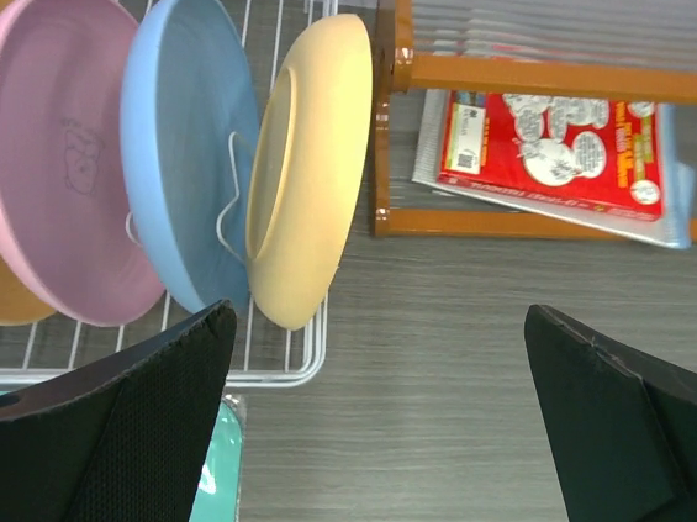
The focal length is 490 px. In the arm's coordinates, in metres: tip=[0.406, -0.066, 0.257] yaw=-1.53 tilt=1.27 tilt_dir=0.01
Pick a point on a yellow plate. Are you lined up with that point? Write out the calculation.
Yellow plate: at (315, 167)
Going straight down, the gripper lands at: (356, 399)
Error right in the picture: about -0.029 m
Error up in the picture: about 0.086 m
Picture right, in the arm's axes = (cos(yaw), sin(yaw)) = (cos(-1.53), sin(-1.53)) = (0.041, -0.999)
Picture up, in the arm's axes = (-sin(yaw), cos(yaw)) = (0.999, 0.041)
Move = error right * picture right + error up * picture up = -0.029 * (0.041, -0.999) + 0.086 * (0.999, 0.041) = (0.085, 0.032) m
New position = tip + move = (0.406, -0.066) + (0.085, 0.032) = (0.491, -0.034) m
Distance to move = sqrt(0.085^2 + 0.032^2) = 0.091 m
Lined up (within 0.02 m)? 0.091 >= 0.02, so no
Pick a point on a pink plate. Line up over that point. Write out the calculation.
Pink plate: at (68, 154)
Going straight down, the gripper lands at: (356, 399)
Error right in the picture: about -0.176 m
Error up in the picture: about 0.122 m
Picture right, in the arm's axes = (cos(yaw), sin(yaw)) = (cos(-1.53), sin(-1.53)) = (0.041, -0.999)
Picture up, in the arm's axes = (-sin(yaw), cos(yaw)) = (0.999, 0.041)
Move = error right * picture right + error up * picture up = -0.176 * (0.041, -0.999) + 0.122 * (0.999, 0.041) = (0.115, 0.181) m
New position = tip + move = (0.406, -0.066) + (0.115, 0.181) = (0.521, 0.115) m
Distance to move = sqrt(0.115^2 + 0.181^2) = 0.214 m
Lined up to begin with (within 0.02 m)? 0.214 >= 0.02, so no
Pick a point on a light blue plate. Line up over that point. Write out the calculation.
Light blue plate: at (185, 142)
Going straight down, the gripper lands at: (356, 399)
Error right in the picture: about -0.112 m
Error up in the picture: about 0.136 m
Picture right, in the arm's axes = (cos(yaw), sin(yaw)) = (cos(-1.53), sin(-1.53)) = (0.041, -0.999)
Picture up, in the arm's axes = (-sin(yaw), cos(yaw)) = (0.999, 0.041)
Move = error right * picture right + error up * picture up = -0.112 * (0.041, -0.999) + 0.136 * (0.999, 0.041) = (0.131, 0.117) m
New position = tip + move = (0.406, -0.066) + (0.131, 0.117) = (0.537, 0.051) m
Distance to move = sqrt(0.131^2 + 0.117^2) = 0.176 m
Lined up to begin with (within 0.02 m)? 0.176 >= 0.02, so no
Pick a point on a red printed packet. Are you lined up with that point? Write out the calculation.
Red printed packet: at (549, 148)
Going straight down, the gripper lands at: (356, 399)
Error right in the picture: about 0.161 m
Error up in the picture: about 0.206 m
Picture right, in the arm's axes = (cos(yaw), sin(yaw)) = (cos(-1.53), sin(-1.53)) = (0.041, -0.999)
Picture up, in the arm's axes = (-sin(yaw), cos(yaw)) = (0.999, 0.041)
Move = error right * picture right + error up * picture up = 0.161 * (0.041, -0.999) + 0.206 * (0.999, 0.041) = (0.212, -0.152) m
New position = tip + move = (0.406, -0.066) + (0.212, -0.152) = (0.618, -0.218) m
Distance to move = sqrt(0.212^2 + (-0.152)^2) = 0.261 m
Lined up (within 0.02 m)? 0.261 >= 0.02, so no
